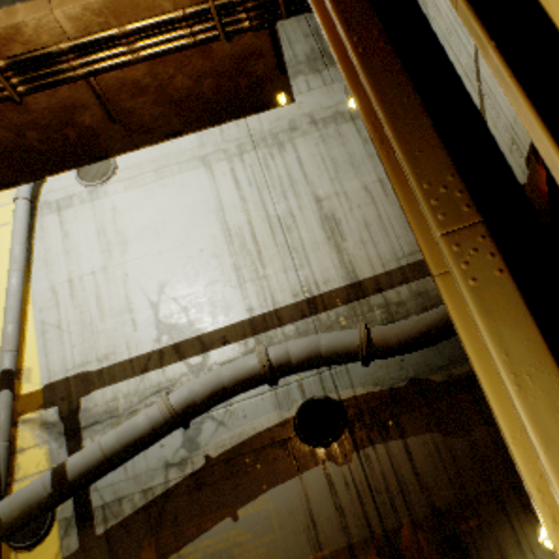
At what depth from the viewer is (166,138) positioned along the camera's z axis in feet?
25.4

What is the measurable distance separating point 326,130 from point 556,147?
36.8 feet

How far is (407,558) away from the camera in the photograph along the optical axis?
27.8ft

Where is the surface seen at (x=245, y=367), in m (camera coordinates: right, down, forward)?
(-0.43, 1.31, 9.00)

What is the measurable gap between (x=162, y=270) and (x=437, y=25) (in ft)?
21.3

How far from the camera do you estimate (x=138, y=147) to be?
25.5ft

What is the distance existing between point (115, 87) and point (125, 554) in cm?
664

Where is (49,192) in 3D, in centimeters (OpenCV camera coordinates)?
(-436, -168, 1281)

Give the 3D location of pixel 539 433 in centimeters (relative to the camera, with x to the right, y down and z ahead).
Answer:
(108, 64, 233)

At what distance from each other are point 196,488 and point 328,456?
208 cm

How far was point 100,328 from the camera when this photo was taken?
11.2 metres

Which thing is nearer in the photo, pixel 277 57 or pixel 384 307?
pixel 277 57

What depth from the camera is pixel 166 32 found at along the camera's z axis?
6.42 meters

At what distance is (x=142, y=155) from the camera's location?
12.8m

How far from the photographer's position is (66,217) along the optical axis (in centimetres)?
1247

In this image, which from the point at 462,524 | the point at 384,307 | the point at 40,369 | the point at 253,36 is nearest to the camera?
the point at 253,36

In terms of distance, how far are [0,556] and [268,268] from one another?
5.93 m

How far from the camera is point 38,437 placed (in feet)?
34.5

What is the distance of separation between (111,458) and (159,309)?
3015 millimetres

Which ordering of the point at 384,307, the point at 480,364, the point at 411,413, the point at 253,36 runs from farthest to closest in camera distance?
the point at 384,307 > the point at 411,413 > the point at 253,36 > the point at 480,364

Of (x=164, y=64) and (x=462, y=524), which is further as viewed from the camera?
(x=462, y=524)

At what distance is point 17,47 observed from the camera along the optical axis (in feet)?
20.7

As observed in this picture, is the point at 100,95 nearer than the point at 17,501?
Yes
